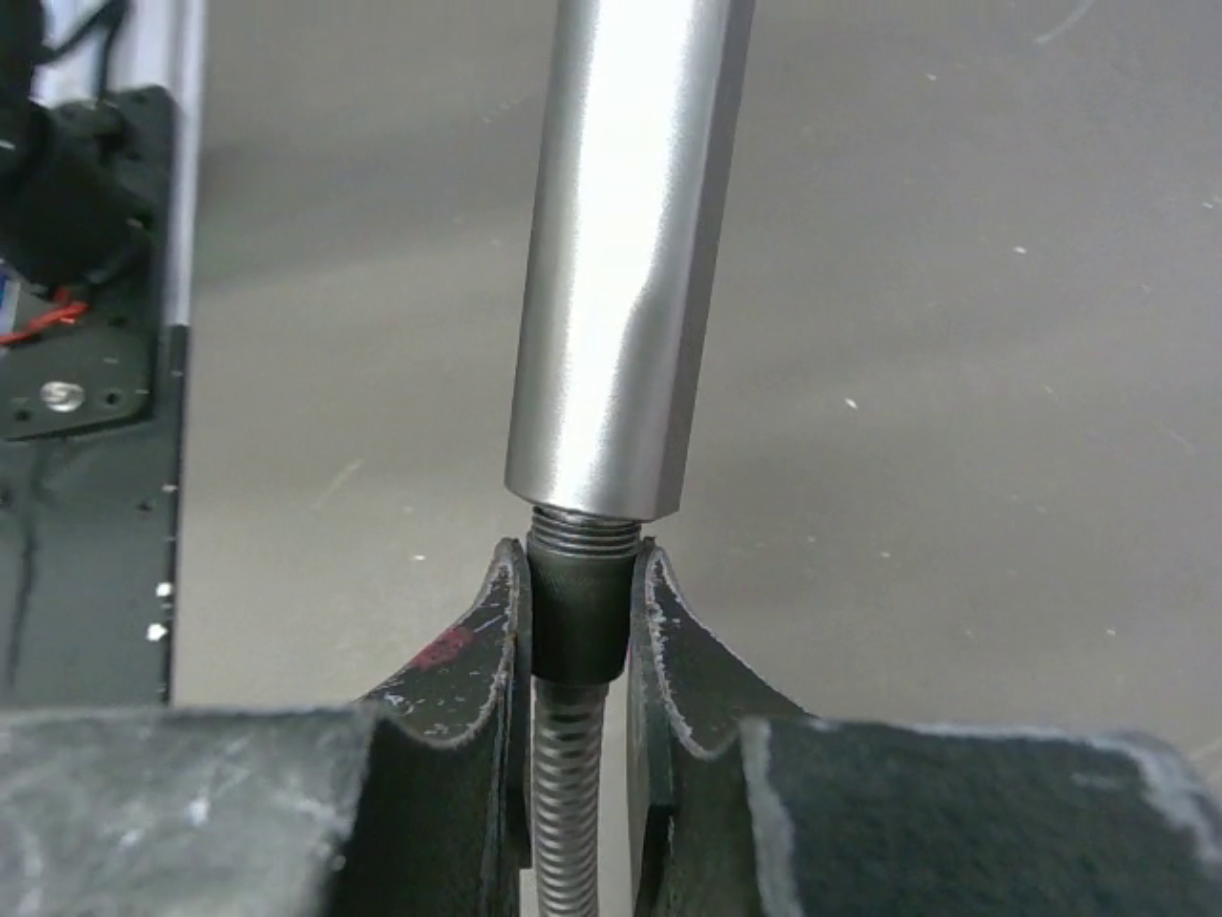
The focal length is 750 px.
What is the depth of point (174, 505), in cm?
31.6
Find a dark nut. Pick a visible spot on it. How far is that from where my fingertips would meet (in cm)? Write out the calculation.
Where the fingertips would meet: pixel (592, 566), depth ≈ 14.9 cm
Dark nut: pixel (575, 606), depth ≈ 13.0 cm
Ahead = object depth - fingertip depth = 13.0 - 14.9 = -1.9 cm
Right of the fingertips ≈ -0.2 cm
Down from the fingertips ≈ 0.4 cm
Distance = √(ahead² + right² + down²) = √((-1.9)² + (-0.2)² + 0.4²) = 2.0 cm
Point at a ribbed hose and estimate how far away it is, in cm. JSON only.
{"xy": [566, 803], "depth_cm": 13.6}
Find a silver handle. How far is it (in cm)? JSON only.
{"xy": [619, 247], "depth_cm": 12.2}
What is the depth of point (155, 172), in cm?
37.3
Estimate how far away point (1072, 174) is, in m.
0.334
